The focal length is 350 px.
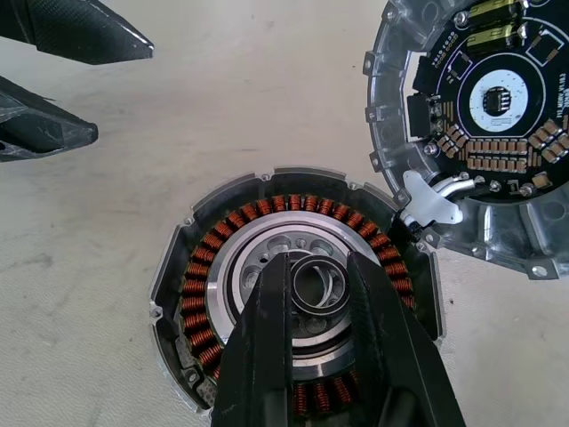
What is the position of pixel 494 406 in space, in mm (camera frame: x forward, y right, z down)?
(108, 67, 60)

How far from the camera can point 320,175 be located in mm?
125

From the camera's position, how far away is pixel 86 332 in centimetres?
12.3

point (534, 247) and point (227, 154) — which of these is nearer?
point (534, 247)

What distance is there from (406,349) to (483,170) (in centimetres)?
5.6

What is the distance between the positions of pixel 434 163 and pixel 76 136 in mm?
112

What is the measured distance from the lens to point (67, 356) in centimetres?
11.8

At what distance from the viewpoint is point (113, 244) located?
0.14m

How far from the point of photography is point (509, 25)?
7.8 centimetres

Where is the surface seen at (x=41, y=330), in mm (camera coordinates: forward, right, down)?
(123, -84, 41)

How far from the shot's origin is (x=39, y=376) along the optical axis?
114 millimetres

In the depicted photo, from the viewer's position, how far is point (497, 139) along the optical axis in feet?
0.29

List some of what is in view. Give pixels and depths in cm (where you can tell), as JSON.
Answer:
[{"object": "small dark metal ring", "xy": [319, 286]}, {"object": "copper-orange coil ring", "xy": [200, 285]}, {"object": "silver bracket", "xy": [430, 200], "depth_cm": 10.3}]

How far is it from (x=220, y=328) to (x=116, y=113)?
0.14 metres

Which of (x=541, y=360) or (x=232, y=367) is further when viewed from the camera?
(x=541, y=360)

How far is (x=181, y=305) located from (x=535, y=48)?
111 mm

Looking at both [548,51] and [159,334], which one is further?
[159,334]

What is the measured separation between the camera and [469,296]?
0.422 feet
